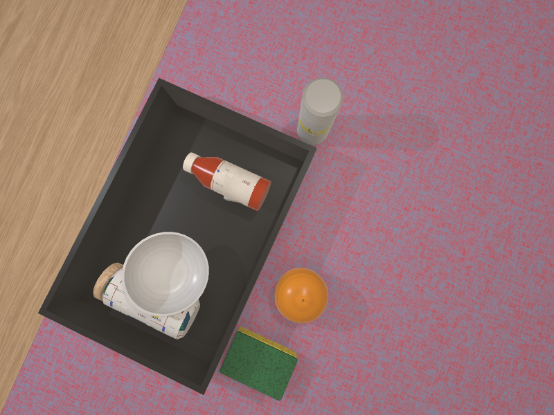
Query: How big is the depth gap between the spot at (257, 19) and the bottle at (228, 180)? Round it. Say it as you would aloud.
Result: Eleven centimetres.
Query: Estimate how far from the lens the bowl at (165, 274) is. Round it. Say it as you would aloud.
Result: Forty-six centimetres.
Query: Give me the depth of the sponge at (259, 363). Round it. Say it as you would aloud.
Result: Forty-seven centimetres.
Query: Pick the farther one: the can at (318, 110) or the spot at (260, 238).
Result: The spot at (260, 238).
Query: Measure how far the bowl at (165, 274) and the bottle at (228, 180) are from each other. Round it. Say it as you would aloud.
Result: Seventeen centimetres.
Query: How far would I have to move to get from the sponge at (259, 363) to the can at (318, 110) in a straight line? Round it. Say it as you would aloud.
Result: Thirty-eight centimetres.
